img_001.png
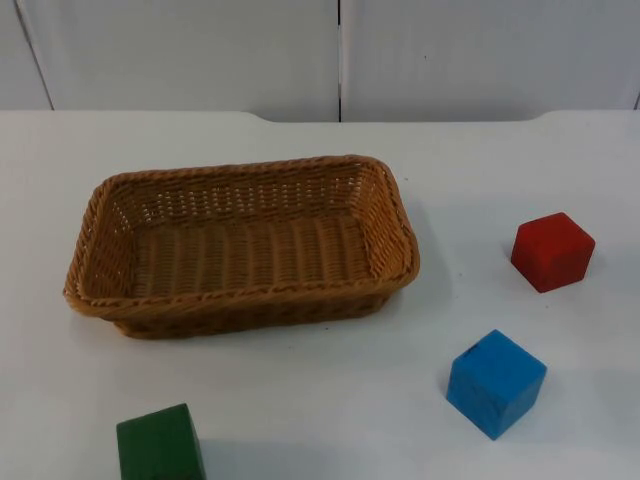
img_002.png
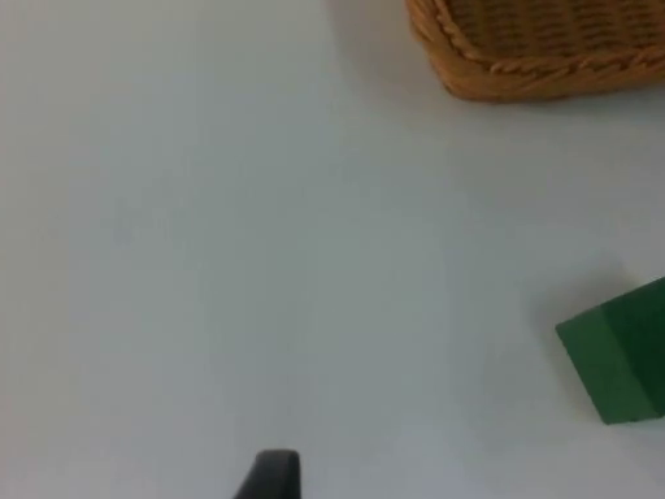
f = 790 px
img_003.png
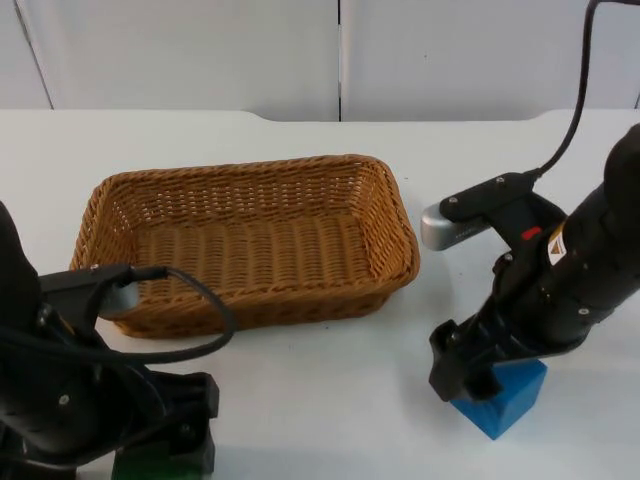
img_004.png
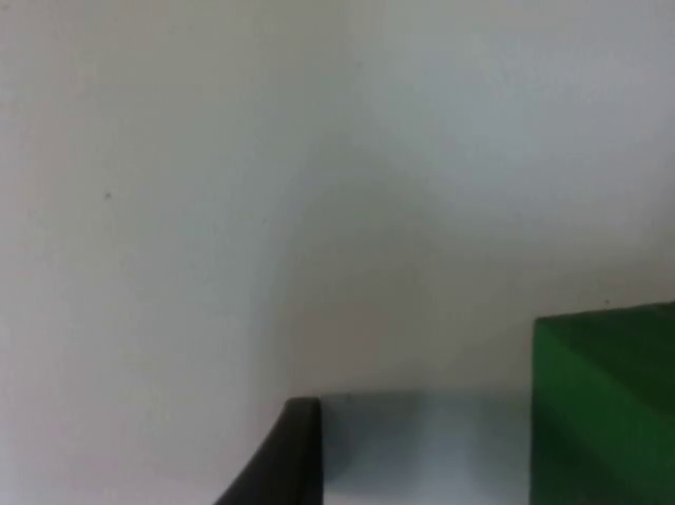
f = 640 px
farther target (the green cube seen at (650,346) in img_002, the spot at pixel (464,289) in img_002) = the spot at pixel (464,289) in img_002
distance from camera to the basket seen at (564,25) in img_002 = 399 millimetres
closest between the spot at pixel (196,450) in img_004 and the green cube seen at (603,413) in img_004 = the green cube seen at (603,413) in img_004
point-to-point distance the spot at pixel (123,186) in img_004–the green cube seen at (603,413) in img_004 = 84 millimetres
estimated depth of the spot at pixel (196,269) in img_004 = 112 millimetres
